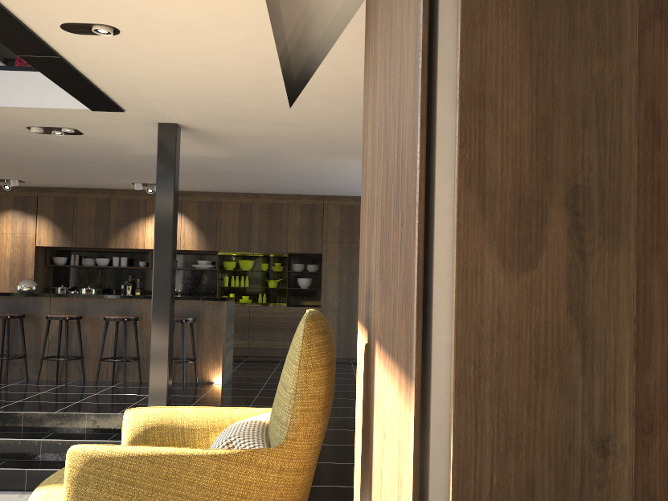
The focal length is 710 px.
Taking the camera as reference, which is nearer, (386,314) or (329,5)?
(386,314)

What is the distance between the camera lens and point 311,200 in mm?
11646

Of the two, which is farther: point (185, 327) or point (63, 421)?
point (185, 327)

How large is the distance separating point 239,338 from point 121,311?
3114mm

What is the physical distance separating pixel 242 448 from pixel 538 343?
1.47 metres

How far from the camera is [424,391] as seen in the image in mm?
1272

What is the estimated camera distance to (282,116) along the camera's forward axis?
636 cm

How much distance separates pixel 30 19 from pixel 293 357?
118 inches

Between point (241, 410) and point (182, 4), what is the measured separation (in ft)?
7.39

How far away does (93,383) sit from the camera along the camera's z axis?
8.36 meters

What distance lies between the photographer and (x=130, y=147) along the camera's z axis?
8053mm

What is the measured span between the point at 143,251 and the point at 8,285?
214 cm

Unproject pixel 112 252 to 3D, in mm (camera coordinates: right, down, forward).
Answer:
(-3809, 43, 12380)

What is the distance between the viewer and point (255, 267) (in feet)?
39.4

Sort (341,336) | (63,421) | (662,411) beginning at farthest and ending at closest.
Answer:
1. (341,336)
2. (63,421)
3. (662,411)

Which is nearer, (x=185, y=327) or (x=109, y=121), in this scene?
(x=109, y=121)

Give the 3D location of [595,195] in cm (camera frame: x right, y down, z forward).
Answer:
(44, -9, 118)

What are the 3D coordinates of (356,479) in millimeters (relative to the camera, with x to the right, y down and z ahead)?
(103, 1043, 3227)

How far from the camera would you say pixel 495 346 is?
1.16 m

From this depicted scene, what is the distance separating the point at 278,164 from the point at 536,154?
7.80 metres

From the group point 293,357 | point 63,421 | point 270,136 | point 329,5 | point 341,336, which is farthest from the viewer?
point 341,336

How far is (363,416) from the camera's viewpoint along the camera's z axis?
8.97 feet

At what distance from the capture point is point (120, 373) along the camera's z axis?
8.63 metres
